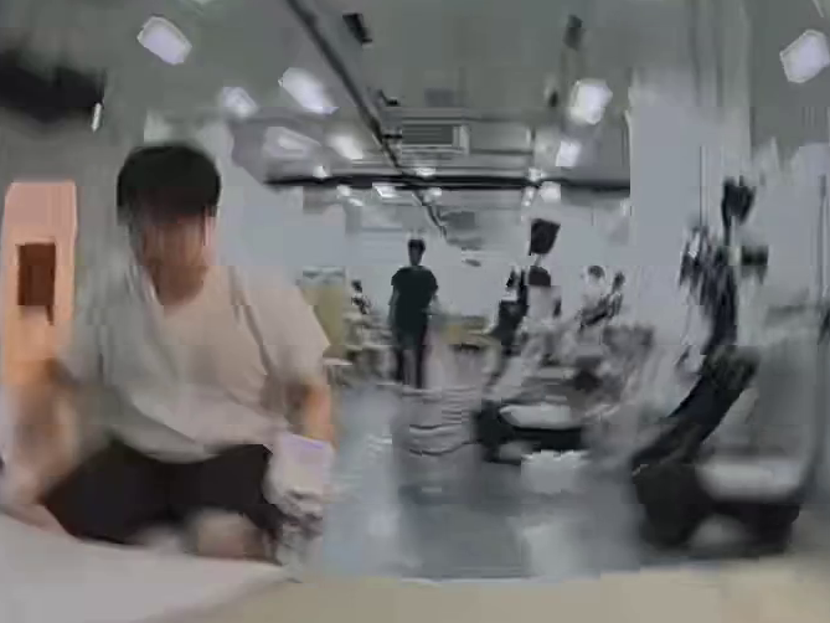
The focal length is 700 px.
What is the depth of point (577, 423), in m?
4.25
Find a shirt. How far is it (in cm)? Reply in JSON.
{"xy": [197, 375], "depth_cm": 149.6}
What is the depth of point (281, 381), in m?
1.55
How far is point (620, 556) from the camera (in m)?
2.59
